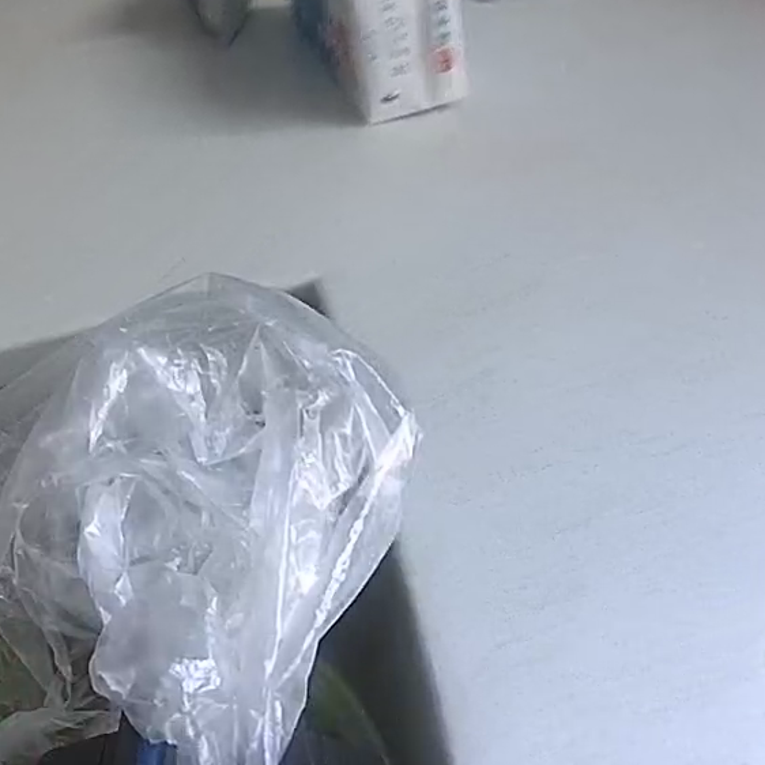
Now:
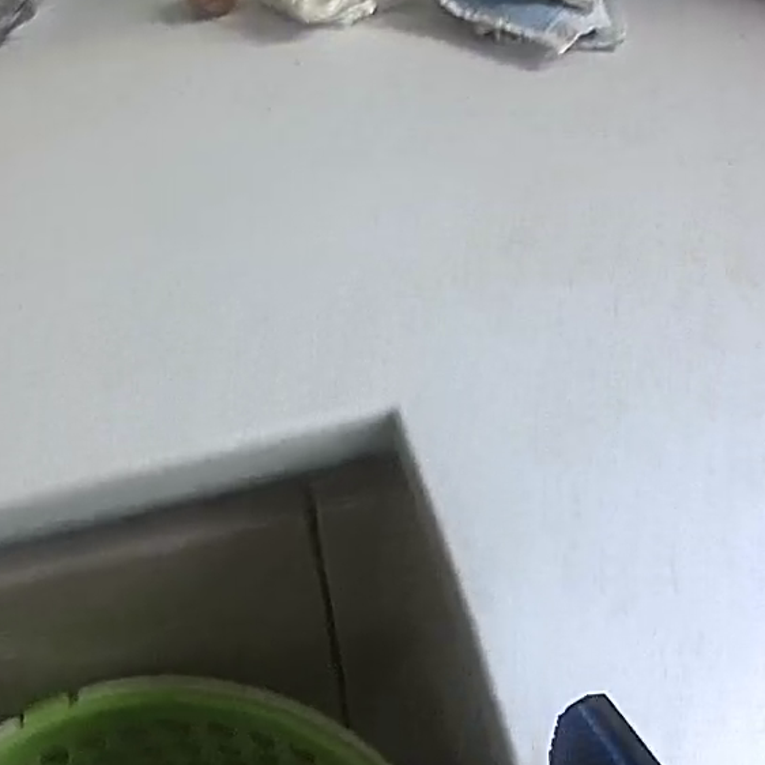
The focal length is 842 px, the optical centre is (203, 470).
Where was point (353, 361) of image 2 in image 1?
[279, 240]
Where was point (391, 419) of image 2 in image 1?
[311, 288]
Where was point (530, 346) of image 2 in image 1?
[450, 231]
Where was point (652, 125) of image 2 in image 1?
[594, 51]
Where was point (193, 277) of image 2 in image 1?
[138, 169]
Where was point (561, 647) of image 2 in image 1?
[461, 494]
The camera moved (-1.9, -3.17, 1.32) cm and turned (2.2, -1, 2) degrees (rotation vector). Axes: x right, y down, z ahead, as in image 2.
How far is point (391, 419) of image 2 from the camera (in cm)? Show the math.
In image 1: (311, 288)
Lens distortion: small
With the camera's turn undone = (311, 288) rotated by (-2.2, 1, -2) degrees = (319, 317)
Shift in y = 317 - 419 = -102 px
Pixels from centre = 317 - 470 = -153 px
Depth = (focal length · move down - pixels from centre · move ahead) / shift = (842 · (-3.17) - (-153) · 1.32) / (-102) = (-2669.14 - (-201.96)) / (-102) = -2467.18 / (-102) = 24.2 cm
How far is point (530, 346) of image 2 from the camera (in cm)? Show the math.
In image 1: (450, 231)
Lens distortion: too large to triangulate
Depth ≈ 24.4 cm
